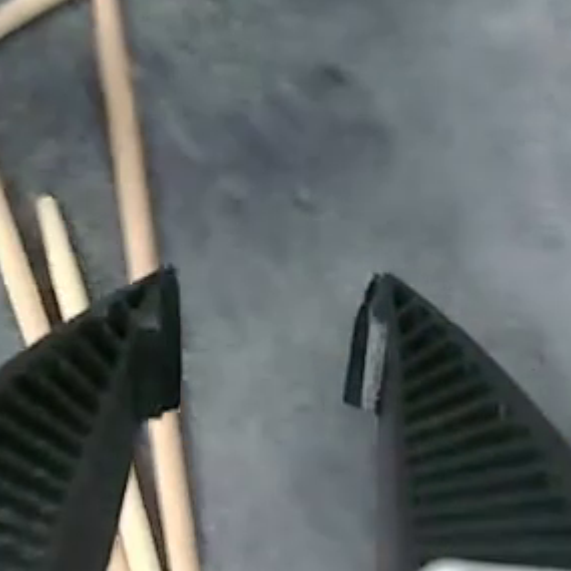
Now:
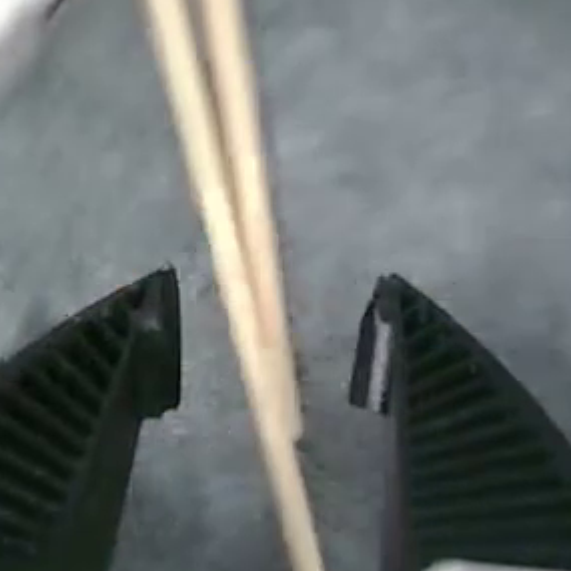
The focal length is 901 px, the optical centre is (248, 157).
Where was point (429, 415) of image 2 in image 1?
on the gripper
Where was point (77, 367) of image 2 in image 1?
on the gripper
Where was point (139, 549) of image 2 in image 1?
out of view
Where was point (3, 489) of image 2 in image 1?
on the gripper
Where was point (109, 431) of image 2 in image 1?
on the gripper
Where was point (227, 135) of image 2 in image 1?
hidden
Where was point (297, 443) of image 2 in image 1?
out of view
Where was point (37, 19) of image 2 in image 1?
out of view
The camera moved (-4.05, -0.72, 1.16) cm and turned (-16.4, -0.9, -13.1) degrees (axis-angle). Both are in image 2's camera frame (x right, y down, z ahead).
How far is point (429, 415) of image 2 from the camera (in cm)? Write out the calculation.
Same point in image 1: it moves with the camera, so can't triangulate
Depth ≈ 10.1 cm
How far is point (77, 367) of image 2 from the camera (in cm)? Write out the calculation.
Same point in image 1: it moves with the camera, so can't triangulate
Depth ≈ 10.8 cm
